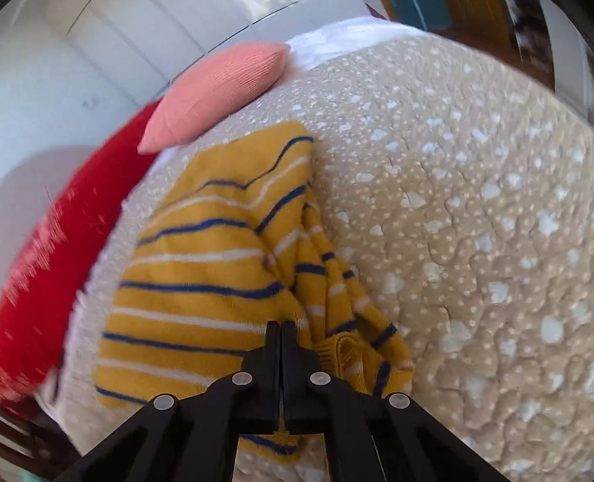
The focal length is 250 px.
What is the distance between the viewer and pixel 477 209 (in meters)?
0.13

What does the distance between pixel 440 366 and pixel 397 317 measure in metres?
0.04

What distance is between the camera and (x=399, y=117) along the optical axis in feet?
0.72

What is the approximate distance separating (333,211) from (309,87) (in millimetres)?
304

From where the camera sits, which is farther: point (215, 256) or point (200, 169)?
point (200, 169)

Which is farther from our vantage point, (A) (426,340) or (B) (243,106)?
(B) (243,106)

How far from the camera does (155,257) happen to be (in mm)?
163

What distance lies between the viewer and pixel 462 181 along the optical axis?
14.7cm

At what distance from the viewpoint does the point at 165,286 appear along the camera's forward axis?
0.482 ft

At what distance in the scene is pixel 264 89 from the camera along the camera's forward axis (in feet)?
1.58

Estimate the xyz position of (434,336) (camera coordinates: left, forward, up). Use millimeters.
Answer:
(-71, 108, -47)

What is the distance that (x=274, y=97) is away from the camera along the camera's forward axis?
431mm

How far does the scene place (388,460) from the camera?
0.155 feet

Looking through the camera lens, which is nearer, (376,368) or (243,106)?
(376,368)

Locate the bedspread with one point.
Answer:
(470, 226)

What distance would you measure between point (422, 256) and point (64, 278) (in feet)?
2.35

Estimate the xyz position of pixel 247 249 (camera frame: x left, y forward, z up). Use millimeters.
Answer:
(28, 139, -4)
